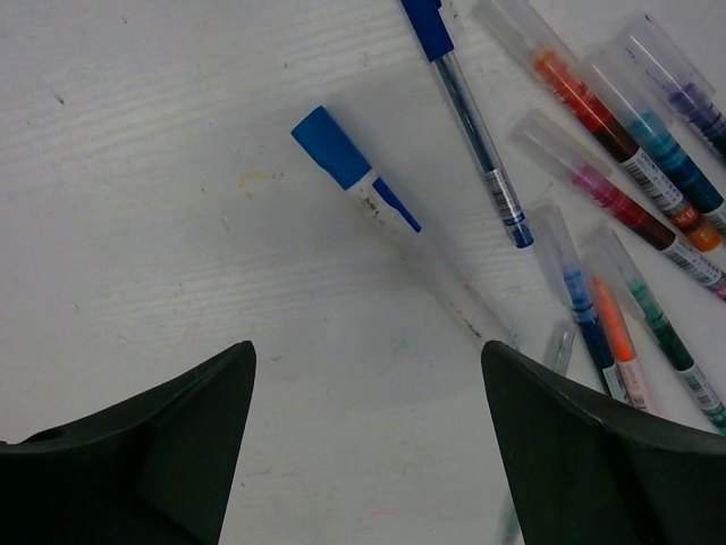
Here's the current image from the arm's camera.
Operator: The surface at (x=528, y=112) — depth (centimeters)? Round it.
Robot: About 18 centimeters
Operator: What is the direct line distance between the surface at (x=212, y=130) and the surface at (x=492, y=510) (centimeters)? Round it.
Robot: About 25 centimeters
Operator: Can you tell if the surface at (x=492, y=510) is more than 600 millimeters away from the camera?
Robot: No
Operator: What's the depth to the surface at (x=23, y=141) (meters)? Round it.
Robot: About 0.18 meters
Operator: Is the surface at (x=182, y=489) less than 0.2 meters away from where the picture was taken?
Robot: Yes
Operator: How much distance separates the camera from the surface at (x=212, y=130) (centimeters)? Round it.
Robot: About 18 centimeters
